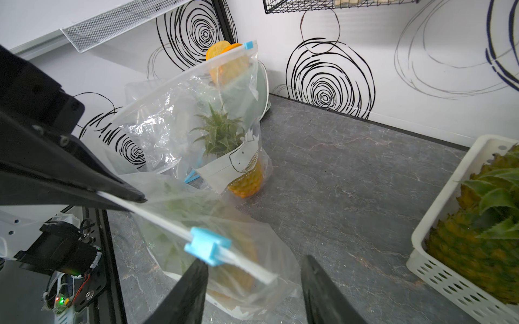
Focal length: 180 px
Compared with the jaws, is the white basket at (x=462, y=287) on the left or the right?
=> Right.
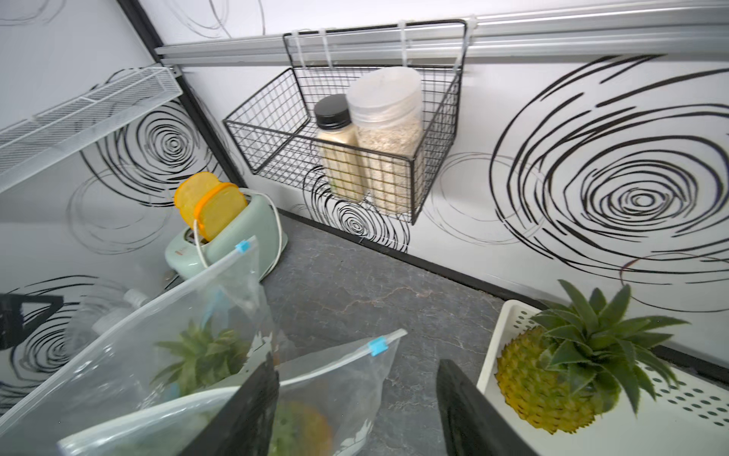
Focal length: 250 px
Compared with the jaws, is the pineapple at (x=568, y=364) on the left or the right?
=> Right.
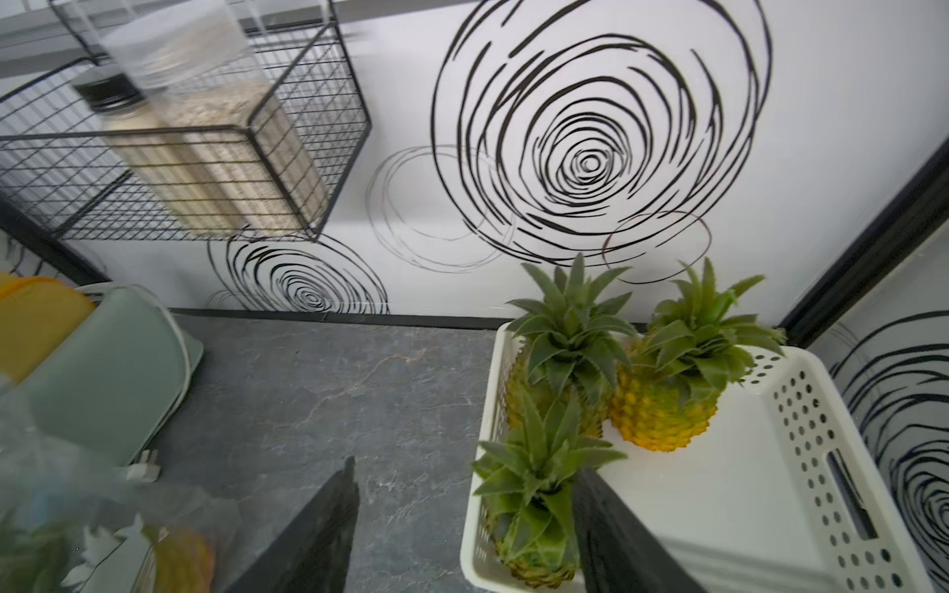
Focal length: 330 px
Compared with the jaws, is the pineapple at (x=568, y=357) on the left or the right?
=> Right.
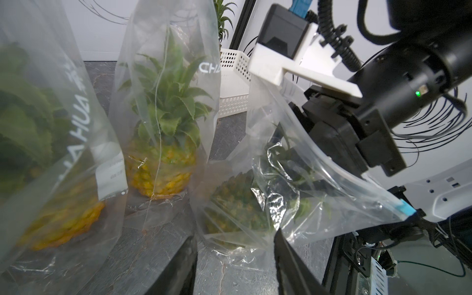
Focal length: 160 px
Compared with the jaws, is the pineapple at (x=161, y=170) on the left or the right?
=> Left.
